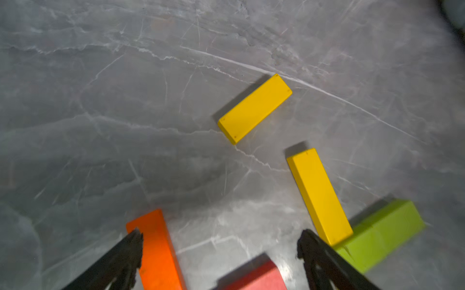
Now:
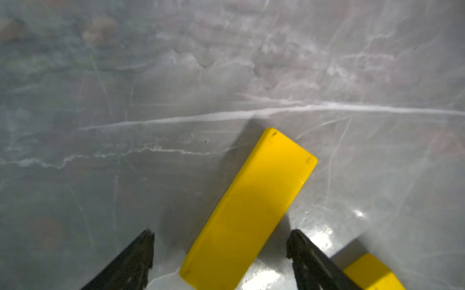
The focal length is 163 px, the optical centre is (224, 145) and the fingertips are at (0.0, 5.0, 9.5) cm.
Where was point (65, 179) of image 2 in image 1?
[162, 66]
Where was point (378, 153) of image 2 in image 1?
[317, 108]
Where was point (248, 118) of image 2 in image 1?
[264, 73]
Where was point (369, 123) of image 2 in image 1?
[315, 94]
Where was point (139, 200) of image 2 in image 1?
[200, 89]
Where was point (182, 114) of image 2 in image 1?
[234, 59]
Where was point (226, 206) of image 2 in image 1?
[248, 98]
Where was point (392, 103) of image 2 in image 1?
[325, 90]
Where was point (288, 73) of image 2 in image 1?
[285, 62]
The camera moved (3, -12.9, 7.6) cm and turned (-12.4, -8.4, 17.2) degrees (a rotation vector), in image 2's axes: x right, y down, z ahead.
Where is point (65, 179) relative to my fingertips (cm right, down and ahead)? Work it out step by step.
Same point in image 1: (162, 66)
Lens distortion: small, but non-square pixels can throw off triangulation
Depth ≈ 10.8 cm
Right of the camera ≈ -10.6 cm
Down from the camera ≈ 2.1 cm
Offset = (right, down, depth) - fingertips = (-10.6, 2.1, 10.8) - (0.0, 5.0, 9.5) = (-10.6, -2.9, 1.3) cm
Is that point where the fingertips would close? no
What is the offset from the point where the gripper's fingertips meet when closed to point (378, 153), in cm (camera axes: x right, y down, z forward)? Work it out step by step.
Same point in image 1: (317, 108)
Lens distortion: small
Corrected for the turn = (317, 108) rotated by (12.4, 8.4, -17.2) degrees = (339, 26)
Shift in y = 26 - 153 = -127 px
Pixels from centre = 26 - 145 = -119 px
Depth = (focal length × move down - pixels from centre × move ahead) / shift = (163 × (-12.9) - (-119) × 7.6) / (-127) = (-2102.7 - (-904.4)) / (-127) = -1198.3 / (-127) = 9.4 cm
Right of the camera = (x - centre x) × depth / focal length = (378 - 224) × 9.4 / 163 = 8.9 cm
Down from the camera = (y - centre y) × depth / focal length = (153 - 145) × 9.4 / 163 = 0.5 cm
Offset = (right, down, depth) - fingertips = (8.9, 0.5, 9.4) - (0.0, 5.0, 9.5) = (8.9, -4.5, -0.1) cm
Is that point where the fingertips would close? no
